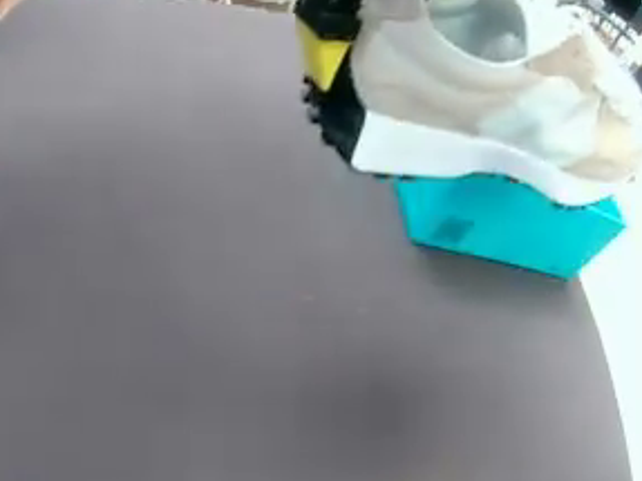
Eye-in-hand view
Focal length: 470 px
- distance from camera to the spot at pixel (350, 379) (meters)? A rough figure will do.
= 0.43
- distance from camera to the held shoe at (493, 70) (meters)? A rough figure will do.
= 0.22
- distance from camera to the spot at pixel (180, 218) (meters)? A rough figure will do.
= 0.48
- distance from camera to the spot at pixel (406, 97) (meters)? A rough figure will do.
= 0.24
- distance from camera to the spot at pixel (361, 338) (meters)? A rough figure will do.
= 0.46
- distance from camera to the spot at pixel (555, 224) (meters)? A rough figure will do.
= 0.56
